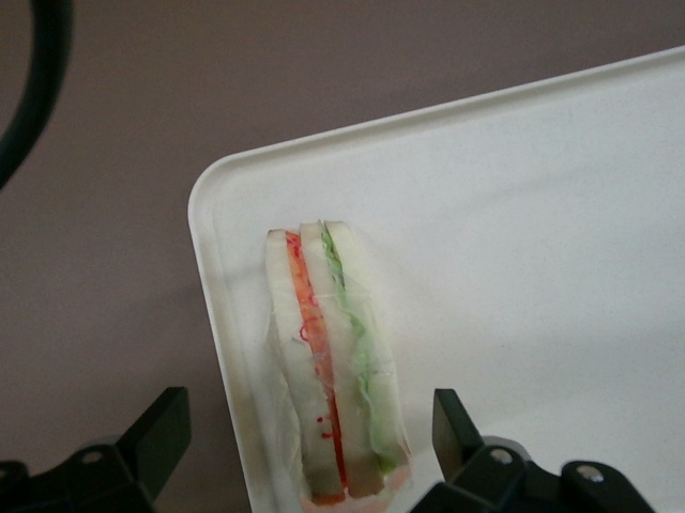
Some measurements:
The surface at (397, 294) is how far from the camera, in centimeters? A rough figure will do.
~24 centimeters
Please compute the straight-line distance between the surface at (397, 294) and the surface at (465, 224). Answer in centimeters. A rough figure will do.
~6 centimeters
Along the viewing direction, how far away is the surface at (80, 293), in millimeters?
~257 millimeters
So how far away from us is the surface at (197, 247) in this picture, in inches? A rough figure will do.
~9 inches
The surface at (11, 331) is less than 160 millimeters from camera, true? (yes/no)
no
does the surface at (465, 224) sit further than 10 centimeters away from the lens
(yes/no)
yes
